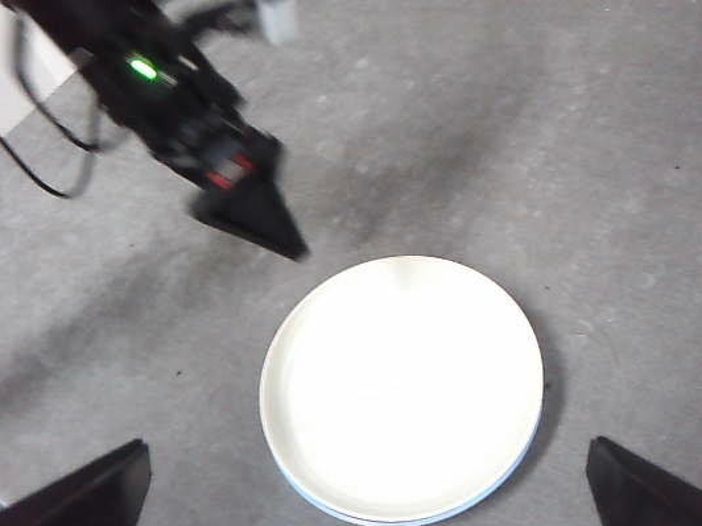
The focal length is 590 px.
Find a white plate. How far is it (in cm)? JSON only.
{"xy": [404, 382], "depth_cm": 44.9}
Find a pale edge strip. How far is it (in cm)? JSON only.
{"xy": [15, 125], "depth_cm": 79.3}
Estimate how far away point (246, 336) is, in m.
0.51
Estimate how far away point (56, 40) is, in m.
0.31
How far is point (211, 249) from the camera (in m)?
0.58
